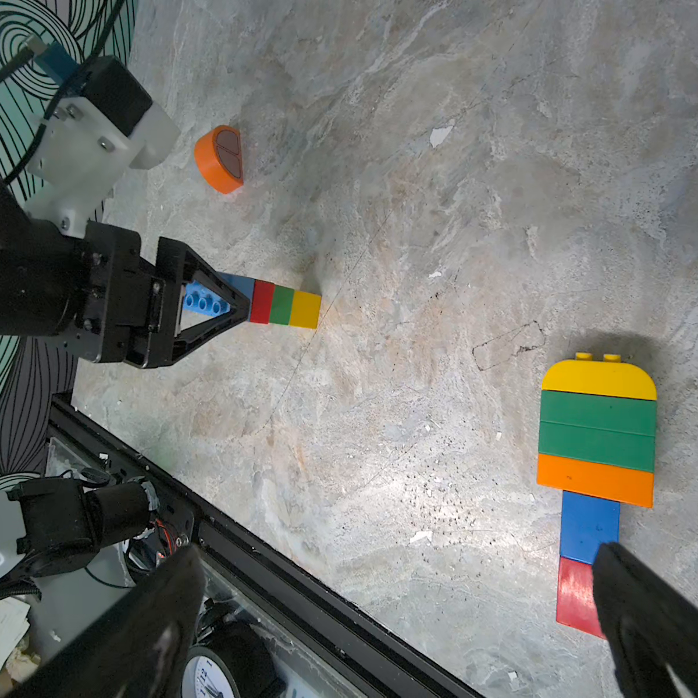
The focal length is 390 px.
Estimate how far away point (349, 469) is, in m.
0.365
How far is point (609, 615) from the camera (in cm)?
9.0
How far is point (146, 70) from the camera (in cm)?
57.3
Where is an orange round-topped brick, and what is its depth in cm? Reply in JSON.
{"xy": [219, 146], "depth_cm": 43.6}
